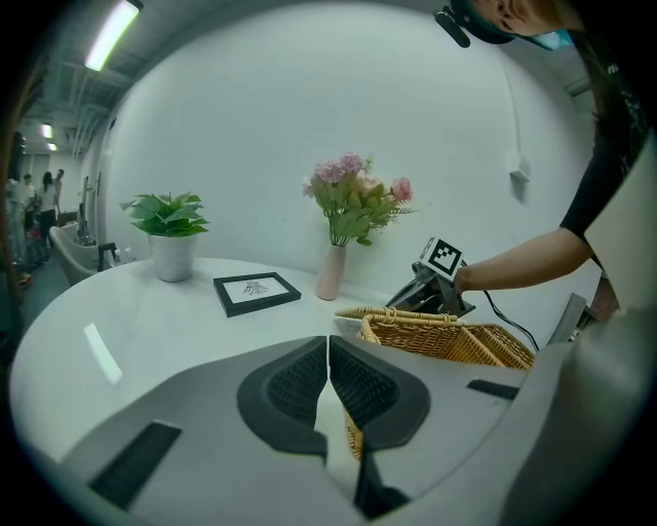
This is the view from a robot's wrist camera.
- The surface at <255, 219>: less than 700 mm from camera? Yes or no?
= Yes.
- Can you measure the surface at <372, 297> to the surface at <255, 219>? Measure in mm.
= 446
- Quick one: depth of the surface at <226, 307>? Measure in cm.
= 22.2
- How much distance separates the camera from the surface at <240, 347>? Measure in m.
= 0.178
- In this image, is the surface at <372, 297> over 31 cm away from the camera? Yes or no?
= Yes.
